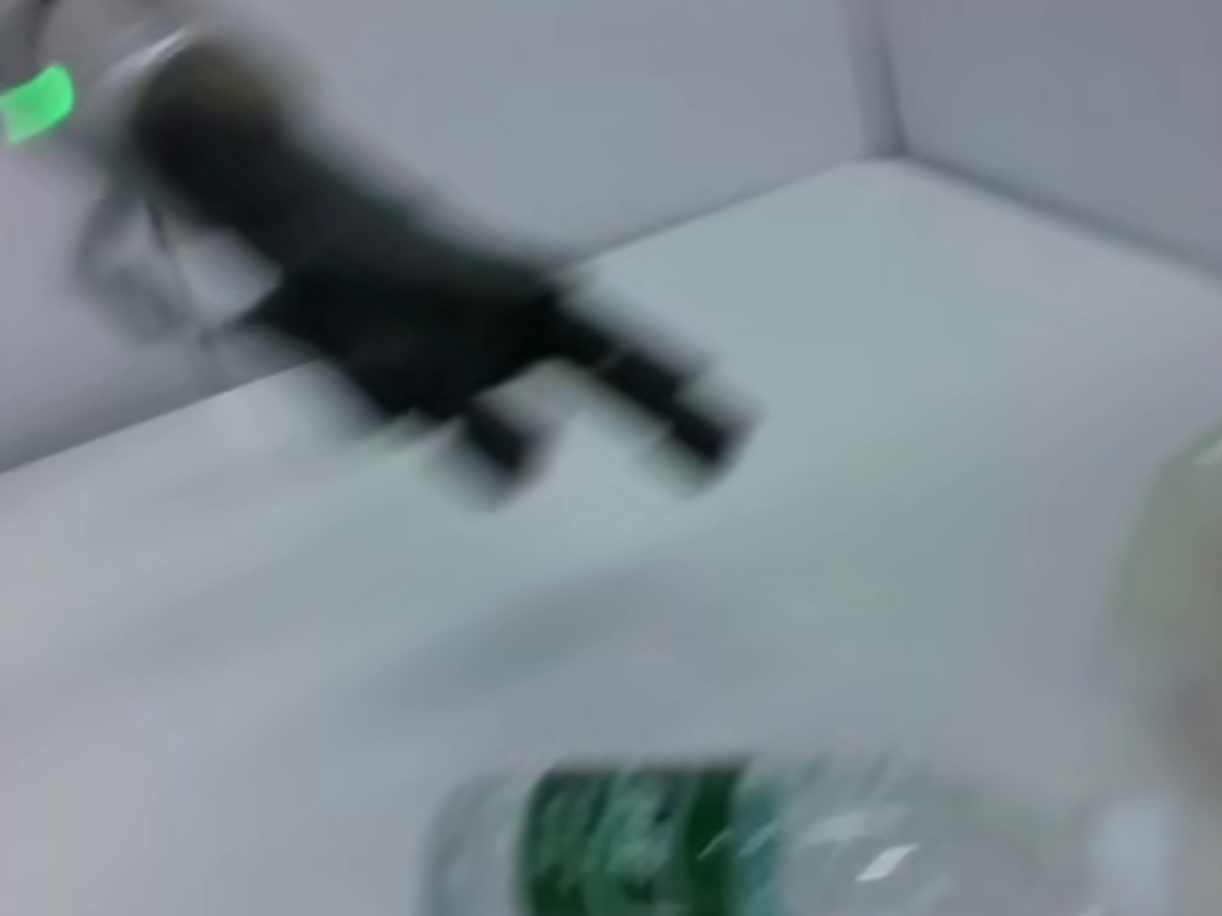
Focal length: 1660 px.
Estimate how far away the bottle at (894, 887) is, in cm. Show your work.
Physical size: about 18.6 cm
Opposite edges: (426, 874), (1170, 896)
Apparent size = sqrt((1170 - 426)^2 + (896 - 874)^2) = 744 px
Distance = focal length * physical size / apparent size = 1660 * 18.6 / 744 = 41.5 cm
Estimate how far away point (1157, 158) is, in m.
0.71
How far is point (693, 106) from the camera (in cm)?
92.7
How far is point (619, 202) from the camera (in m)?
0.93
